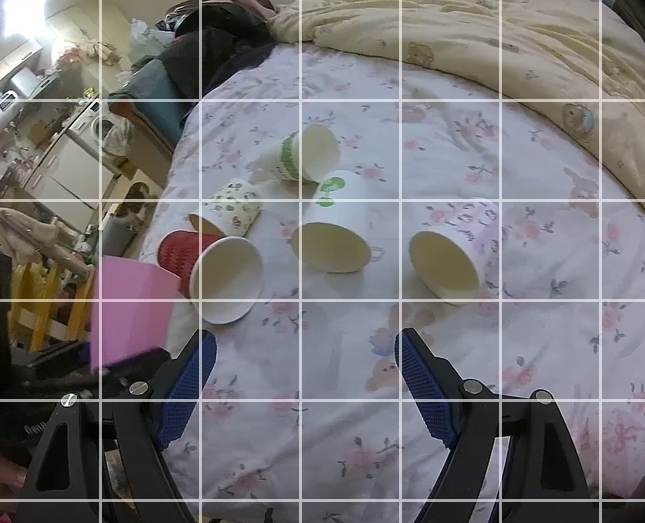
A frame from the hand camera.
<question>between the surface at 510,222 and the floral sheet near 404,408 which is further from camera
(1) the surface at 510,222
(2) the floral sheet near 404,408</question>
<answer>(1)</answer>
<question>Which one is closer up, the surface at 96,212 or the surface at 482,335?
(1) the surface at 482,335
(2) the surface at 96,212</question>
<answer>(1)</answer>
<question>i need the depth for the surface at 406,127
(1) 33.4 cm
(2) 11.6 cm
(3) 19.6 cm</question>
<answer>(1)</answer>
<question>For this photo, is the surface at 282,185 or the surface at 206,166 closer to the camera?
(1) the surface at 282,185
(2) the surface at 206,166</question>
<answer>(1)</answer>
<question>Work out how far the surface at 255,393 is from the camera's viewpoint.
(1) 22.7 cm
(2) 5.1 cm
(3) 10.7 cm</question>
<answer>(1)</answer>
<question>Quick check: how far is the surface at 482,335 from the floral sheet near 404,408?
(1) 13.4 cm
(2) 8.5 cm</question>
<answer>(2)</answer>
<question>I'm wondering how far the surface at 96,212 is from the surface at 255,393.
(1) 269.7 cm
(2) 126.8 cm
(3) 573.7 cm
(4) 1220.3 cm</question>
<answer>(1)</answer>
